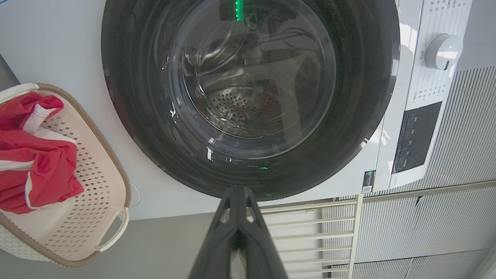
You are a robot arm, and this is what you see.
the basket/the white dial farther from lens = the basket
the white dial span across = 0.05 m
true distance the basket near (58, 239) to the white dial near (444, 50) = 0.78 m
